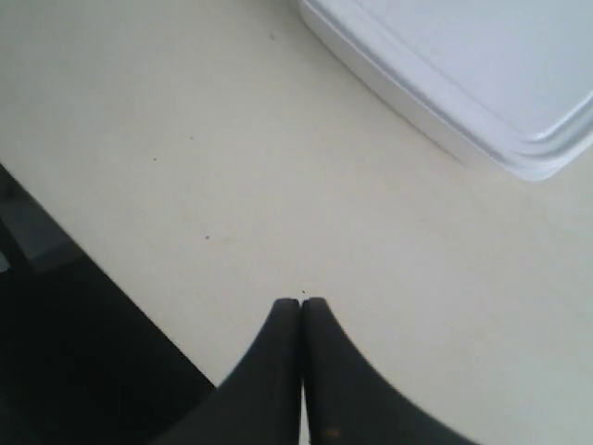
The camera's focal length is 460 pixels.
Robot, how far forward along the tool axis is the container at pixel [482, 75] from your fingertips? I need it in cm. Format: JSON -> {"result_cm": 12.8}
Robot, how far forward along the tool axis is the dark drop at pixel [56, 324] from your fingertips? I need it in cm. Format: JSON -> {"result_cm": 17.7}
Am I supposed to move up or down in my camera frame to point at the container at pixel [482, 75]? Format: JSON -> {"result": "up"}
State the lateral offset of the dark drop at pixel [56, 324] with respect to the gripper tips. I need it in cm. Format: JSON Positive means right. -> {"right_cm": -16.8}
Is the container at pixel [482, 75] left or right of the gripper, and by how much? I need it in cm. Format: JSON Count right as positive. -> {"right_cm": 9.0}
